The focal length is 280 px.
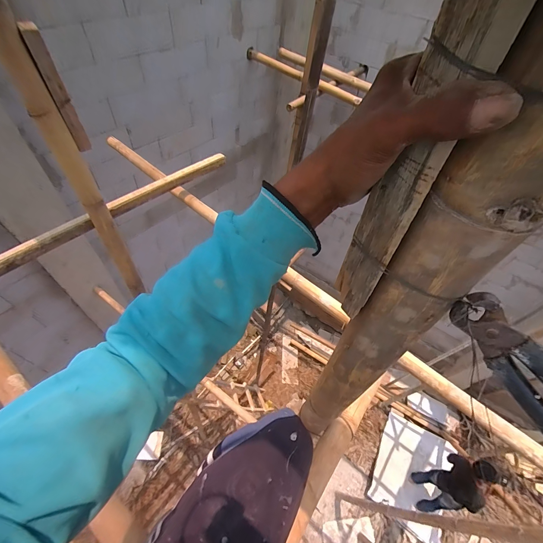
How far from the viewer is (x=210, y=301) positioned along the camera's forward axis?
246 millimetres

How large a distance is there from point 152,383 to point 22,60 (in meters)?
0.78

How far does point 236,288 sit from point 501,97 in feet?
0.66

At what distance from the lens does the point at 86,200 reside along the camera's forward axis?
0.92 metres

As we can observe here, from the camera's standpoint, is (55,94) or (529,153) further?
(55,94)

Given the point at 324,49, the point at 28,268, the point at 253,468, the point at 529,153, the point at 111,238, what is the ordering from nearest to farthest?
the point at 529,153 → the point at 253,468 → the point at 111,238 → the point at 324,49 → the point at 28,268

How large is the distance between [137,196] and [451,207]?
3.801 ft

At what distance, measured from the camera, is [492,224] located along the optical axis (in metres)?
0.17

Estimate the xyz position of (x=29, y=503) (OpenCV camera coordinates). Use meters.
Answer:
(-0.139, 0.134, 0.165)

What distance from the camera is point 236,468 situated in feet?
1.50

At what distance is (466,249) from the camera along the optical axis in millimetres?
194

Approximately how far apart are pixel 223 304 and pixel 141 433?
0.13 metres

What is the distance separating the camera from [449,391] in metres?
0.89

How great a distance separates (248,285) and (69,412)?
15.9cm

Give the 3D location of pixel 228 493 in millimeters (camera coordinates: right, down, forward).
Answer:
(-66, 336, 431)

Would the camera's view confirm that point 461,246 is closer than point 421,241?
Yes

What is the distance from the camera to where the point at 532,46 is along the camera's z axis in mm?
127

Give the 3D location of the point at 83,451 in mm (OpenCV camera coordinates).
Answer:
(-127, 122, 193)

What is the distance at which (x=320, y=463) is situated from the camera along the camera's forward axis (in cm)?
65.3

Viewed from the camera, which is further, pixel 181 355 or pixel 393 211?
pixel 181 355

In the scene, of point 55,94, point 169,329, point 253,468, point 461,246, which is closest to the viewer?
point 461,246

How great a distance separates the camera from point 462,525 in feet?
5.83

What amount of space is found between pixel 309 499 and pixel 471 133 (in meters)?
0.74
